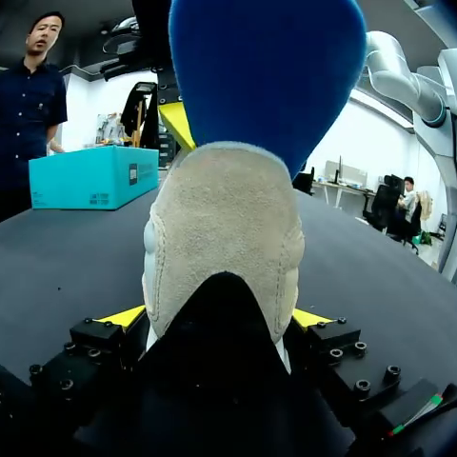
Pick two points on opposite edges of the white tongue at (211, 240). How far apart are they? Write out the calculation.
Physical size ≈ 5.9 cm
Endpoints: (144, 237), (303, 245)
Size in pixels = sqrt((303 - 144)^2 + (245 - 237)^2) = 159 px
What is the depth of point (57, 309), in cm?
12.1
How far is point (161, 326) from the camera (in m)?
0.070
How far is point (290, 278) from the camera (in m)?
0.071
